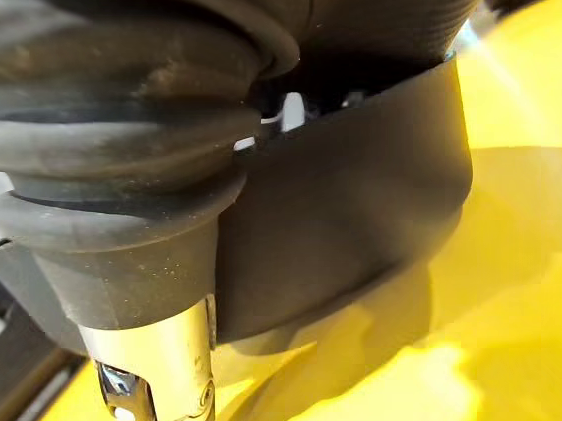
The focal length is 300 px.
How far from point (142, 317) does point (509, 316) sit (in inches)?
3.92

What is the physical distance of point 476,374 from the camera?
3.17 inches

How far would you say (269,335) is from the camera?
0.103 m

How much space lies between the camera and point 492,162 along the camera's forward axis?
14.6 centimetres

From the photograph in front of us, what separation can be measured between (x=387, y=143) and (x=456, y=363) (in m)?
0.065

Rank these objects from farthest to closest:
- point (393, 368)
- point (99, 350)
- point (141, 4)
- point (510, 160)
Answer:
1. point (510, 160)
2. point (393, 368)
3. point (99, 350)
4. point (141, 4)

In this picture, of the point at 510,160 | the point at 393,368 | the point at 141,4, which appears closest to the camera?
the point at 141,4

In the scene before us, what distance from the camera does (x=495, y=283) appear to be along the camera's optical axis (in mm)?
98

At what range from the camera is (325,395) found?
0.095 meters

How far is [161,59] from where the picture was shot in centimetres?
4.4

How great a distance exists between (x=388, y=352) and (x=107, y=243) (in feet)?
0.290

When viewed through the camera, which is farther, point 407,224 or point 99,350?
point 407,224

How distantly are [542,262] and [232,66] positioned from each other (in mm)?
110

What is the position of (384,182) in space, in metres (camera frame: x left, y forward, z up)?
(-0.031, 0.092, 0.009)

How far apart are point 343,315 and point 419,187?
0.052m

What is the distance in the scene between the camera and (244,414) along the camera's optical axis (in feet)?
0.333

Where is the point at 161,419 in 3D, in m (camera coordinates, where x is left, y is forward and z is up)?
(0.030, 0.074, -0.053)

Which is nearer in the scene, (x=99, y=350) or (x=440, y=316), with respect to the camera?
(x=99, y=350)

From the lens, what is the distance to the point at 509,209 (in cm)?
11.9

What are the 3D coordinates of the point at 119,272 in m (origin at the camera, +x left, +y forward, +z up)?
(0.031, 0.056, -0.012)

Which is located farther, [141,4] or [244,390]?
[244,390]

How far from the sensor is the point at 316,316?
102 mm

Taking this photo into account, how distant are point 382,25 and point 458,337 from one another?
88mm
